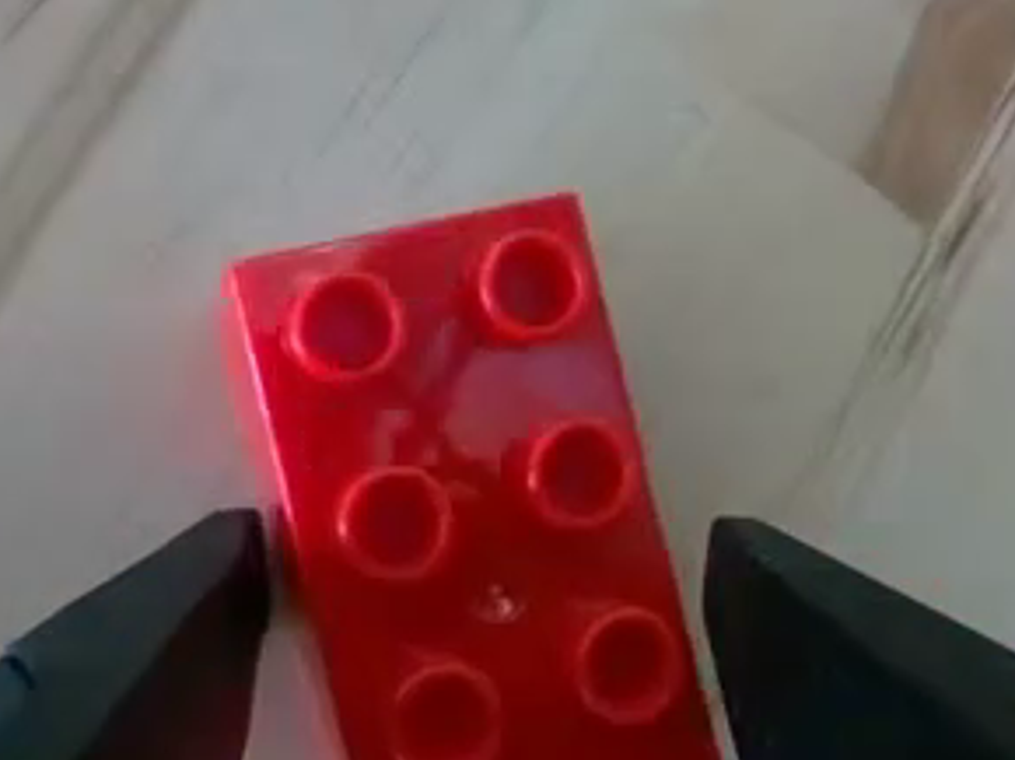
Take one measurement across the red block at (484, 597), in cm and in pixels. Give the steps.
Actual size ≈ 2.8 cm
Edges: (314, 642), (666, 551)
Size in the image = √((666 − 314)² + (642 − 551)²) = 364 px
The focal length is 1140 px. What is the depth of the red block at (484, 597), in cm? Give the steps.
Depth = focal length × actual size / size in the image = 1140 × 2.8 / 364 = 8.8 cm
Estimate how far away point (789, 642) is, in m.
0.09
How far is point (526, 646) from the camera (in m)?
0.09
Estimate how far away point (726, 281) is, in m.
0.12
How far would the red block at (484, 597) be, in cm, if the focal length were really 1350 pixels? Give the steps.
Depth = focal length × actual size / size in the image = 1350 × 2.8 / 364 = 10.4 cm
